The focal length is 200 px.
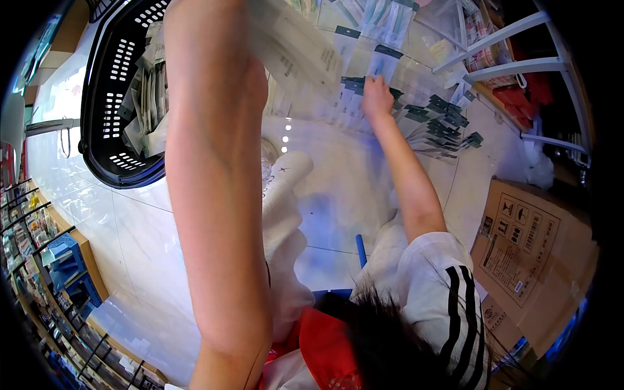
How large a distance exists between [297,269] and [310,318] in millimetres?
498

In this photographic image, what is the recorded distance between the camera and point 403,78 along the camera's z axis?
529 millimetres

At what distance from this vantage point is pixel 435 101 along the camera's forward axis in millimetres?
411

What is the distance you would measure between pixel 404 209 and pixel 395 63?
40.3 centimetres

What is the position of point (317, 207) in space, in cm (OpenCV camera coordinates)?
(5.7, 4.5, 68.5)

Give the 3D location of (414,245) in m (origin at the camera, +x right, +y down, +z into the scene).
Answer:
(0.151, 0.067, 0.229)

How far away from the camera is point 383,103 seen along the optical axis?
1.123 feet

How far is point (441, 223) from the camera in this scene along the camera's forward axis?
0.241 meters

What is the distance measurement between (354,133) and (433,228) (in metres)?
0.432

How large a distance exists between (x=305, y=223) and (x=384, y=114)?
0.458 metres

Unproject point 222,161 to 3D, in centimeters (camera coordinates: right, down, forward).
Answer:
(-3.5, -1.5, 8.5)

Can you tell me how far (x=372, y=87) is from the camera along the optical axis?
35.2 centimetres

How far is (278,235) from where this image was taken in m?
0.258

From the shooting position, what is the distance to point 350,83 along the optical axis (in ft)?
1.407

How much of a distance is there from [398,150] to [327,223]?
1.408ft

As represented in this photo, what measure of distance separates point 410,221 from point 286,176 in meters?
0.221

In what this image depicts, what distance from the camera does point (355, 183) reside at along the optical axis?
25.90 inches

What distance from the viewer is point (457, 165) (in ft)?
2.021
